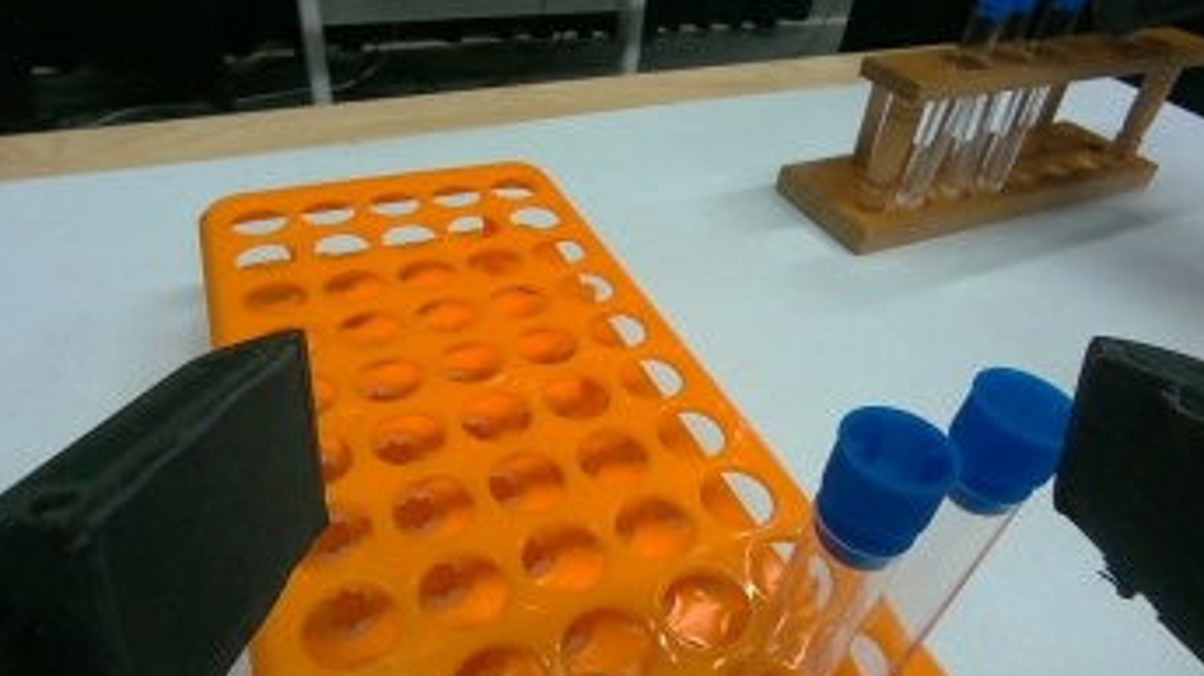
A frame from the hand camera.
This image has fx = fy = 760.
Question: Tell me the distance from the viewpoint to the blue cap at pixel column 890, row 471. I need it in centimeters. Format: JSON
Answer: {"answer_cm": 10.4}

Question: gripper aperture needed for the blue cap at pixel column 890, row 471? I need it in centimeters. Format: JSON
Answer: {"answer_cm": 1.5}

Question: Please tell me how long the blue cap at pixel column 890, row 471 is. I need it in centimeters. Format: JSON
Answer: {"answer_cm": 2.2}

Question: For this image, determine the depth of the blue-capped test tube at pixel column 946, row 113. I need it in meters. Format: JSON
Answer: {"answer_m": 0.355}

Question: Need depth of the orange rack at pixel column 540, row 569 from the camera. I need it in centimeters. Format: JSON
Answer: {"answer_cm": 17.0}

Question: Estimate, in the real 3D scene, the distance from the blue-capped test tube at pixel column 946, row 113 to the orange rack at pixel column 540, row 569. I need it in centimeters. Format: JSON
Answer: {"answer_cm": 29.6}

